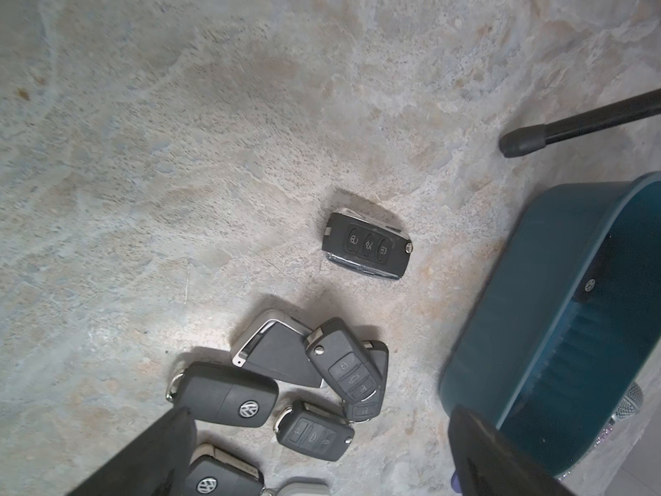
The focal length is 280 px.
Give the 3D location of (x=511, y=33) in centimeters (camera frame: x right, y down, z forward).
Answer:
(12.2, -13.5, 19.7)

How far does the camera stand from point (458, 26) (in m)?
0.182

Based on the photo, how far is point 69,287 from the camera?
0.454 feet

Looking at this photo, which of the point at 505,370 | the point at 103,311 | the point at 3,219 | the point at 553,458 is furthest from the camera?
the point at 553,458

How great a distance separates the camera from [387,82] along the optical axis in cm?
17.4

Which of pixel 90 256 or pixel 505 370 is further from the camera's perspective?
pixel 505 370

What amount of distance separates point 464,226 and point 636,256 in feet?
0.638

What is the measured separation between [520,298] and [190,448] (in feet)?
0.759

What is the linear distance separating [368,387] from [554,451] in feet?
0.818

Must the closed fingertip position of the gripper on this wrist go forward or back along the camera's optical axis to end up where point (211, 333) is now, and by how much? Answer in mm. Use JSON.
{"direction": "forward", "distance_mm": 79}

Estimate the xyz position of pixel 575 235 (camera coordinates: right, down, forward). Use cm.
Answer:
(16.7, -0.8, 19.5)

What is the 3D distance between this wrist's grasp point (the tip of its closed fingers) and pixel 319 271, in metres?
0.104

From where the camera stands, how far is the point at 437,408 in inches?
10.76

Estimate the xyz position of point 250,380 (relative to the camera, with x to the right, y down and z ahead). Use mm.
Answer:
(-52, 81, 176)

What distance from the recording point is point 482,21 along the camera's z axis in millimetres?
187

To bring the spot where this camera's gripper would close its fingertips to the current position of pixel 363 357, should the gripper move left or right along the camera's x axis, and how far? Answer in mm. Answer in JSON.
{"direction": "right", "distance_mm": 24}

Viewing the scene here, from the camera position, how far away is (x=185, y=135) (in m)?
0.142

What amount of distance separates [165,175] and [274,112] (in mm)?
65

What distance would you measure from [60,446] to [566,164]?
41.7cm

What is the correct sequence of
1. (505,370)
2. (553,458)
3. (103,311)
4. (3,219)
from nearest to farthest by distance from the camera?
(3,219) < (103,311) < (505,370) < (553,458)

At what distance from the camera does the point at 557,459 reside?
0.278m

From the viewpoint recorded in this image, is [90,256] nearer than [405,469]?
Yes

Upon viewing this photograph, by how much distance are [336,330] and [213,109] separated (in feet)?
0.441

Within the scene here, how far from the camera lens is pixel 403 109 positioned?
0.597 feet

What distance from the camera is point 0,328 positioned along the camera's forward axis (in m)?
0.132

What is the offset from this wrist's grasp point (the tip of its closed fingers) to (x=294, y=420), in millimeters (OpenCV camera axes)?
(-23, 63, 102)

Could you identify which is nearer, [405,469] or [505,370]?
[505,370]
